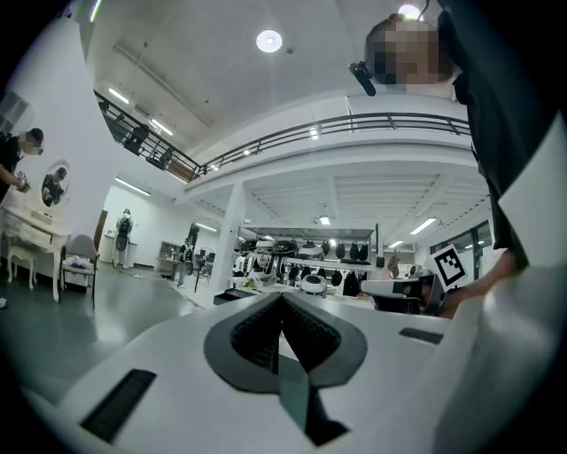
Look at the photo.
From the lens, pixel (165, 301) is about 1.85 meters away.
The distance from the camera to pixel (198, 141) is 4.58 meters.
The depth at pixel (340, 248) is 1.89 meters.
The 3D distance between pixel (340, 248) and pixel (198, 141) comes to 6.50 meters.
In this image, the depth of pixel (283, 146) is roughly 1.93 meters.
